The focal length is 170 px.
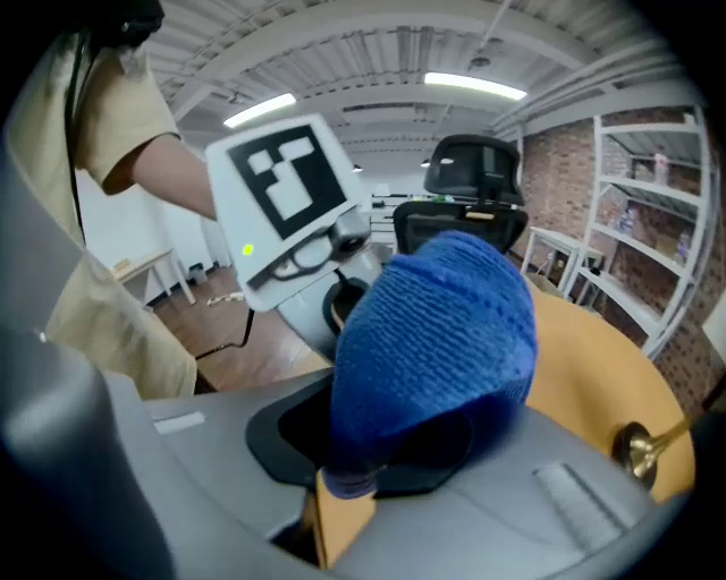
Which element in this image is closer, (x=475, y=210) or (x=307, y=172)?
(x=307, y=172)

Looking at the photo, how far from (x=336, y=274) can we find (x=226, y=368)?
56.13 inches

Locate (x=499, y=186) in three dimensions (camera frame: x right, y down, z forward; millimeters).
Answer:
(361, -266, 351)

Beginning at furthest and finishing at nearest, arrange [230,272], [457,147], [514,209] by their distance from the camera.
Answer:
[230,272], [514,209], [457,147]

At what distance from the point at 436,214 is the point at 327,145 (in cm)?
48.5

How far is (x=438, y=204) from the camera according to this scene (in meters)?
0.46

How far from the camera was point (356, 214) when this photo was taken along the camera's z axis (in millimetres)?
102

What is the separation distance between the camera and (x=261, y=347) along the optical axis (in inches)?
45.53

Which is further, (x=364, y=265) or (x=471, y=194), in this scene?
(x=471, y=194)

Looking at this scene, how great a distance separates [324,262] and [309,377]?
7.0cm

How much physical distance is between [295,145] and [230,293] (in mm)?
2414

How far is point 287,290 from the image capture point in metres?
0.10

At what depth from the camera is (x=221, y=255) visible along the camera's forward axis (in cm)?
248.1

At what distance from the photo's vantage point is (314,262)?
0.10m

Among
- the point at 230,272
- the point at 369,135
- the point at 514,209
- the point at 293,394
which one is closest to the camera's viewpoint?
the point at 293,394

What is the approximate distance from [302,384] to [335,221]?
89 mm

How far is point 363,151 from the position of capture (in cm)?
397.4

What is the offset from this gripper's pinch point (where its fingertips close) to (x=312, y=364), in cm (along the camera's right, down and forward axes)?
(-8.0, 7.8, 15.4)

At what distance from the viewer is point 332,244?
3.99 inches

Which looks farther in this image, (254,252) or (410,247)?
(410,247)

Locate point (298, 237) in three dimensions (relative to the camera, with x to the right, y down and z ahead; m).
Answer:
(-0.033, -0.024, 0.079)

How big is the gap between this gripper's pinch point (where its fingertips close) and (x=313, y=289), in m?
0.06

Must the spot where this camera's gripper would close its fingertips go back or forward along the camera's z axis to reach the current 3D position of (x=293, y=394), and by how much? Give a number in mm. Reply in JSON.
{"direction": "back", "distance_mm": 41}

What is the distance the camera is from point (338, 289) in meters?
0.12

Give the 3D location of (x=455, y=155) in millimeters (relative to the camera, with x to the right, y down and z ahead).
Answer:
(250, -360, 375)

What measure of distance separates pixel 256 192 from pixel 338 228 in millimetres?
46

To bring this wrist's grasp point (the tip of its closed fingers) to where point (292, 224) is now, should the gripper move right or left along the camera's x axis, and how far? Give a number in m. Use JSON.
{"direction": "left", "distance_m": 0.028}
